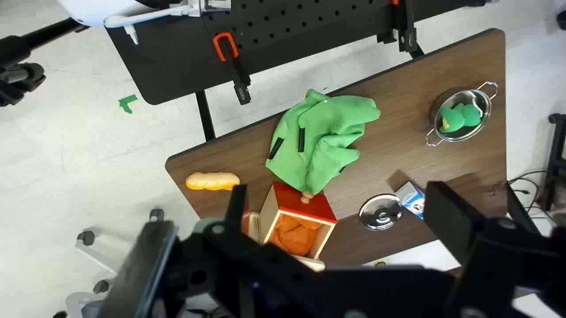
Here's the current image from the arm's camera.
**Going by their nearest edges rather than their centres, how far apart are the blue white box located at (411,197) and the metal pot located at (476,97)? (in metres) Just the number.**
0.090

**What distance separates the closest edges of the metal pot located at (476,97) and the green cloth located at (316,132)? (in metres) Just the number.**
0.121

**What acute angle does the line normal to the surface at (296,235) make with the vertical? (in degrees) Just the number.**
23

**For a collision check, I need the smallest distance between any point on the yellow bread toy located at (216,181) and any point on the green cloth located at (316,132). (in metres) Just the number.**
0.059

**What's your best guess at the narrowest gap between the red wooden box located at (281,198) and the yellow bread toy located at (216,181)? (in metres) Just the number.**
0.058

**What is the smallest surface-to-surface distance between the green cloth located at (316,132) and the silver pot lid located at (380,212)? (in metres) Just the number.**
0.130

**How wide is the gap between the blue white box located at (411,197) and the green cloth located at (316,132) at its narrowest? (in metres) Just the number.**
0.148

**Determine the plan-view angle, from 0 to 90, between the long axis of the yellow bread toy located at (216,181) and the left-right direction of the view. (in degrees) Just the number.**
6

